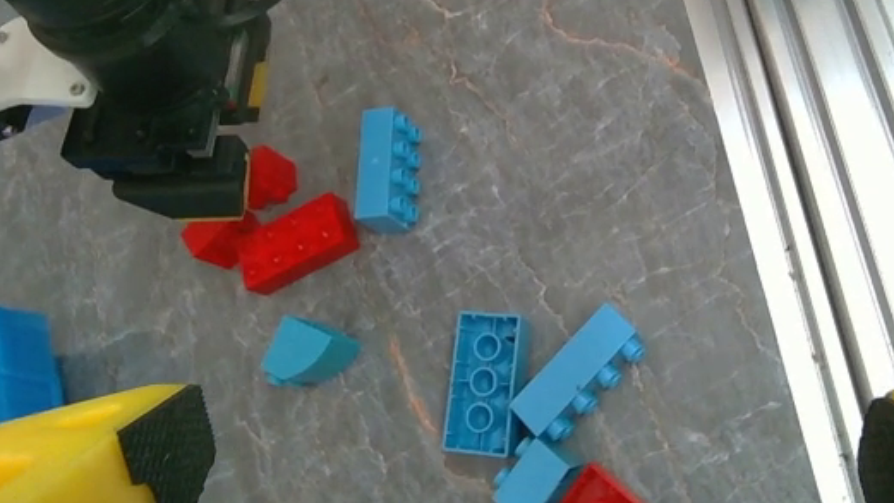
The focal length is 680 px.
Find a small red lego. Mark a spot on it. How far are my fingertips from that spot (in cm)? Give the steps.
Where the fingertips would meet: pixel (535, 418), depth ~ 9.4 cm
Small red lego: pixel (289, 248), depth ~ 37.4 cm
Forward = object depth - fingertip depth = 37.4 - 9.4 = 28.0 cm
Right of the fingertips ~ -13.3 cm
Down from the fingertips ~ 1.0 cm
Straight-line distance = sqrt(forward**2 + right**2 + down**2) = sqrt(28.0**2 + (-13.3)**2 + 1.0**2) = 31.0 cm
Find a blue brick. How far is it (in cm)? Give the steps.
Position in the image: (491, 339)
Edge pixels: (479, 454), (494, 315)
Size in the image = sqrt((494 - 479)**2 + (454 - 315)**2) = 140 px
True size ~ 6.3 cm
Distance from the camera = focal length * true size / size in the image = 680 * 6.3 / 140 = 30.6 cm
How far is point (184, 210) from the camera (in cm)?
32.9
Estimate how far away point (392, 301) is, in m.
0.367
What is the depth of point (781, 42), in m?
0.361
